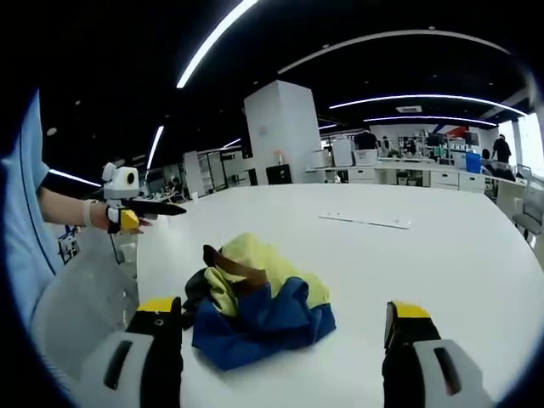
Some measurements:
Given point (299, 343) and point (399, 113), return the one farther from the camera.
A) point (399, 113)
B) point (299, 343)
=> A
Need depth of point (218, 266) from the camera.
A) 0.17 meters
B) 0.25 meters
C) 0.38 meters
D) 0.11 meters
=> B
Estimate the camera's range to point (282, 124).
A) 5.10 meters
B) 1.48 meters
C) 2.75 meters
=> C
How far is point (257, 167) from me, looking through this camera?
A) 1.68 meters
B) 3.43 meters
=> B
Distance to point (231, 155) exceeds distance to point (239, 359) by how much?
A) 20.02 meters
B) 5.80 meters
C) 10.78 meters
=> B
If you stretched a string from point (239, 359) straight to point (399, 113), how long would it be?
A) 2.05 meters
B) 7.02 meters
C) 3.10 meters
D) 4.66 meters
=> B
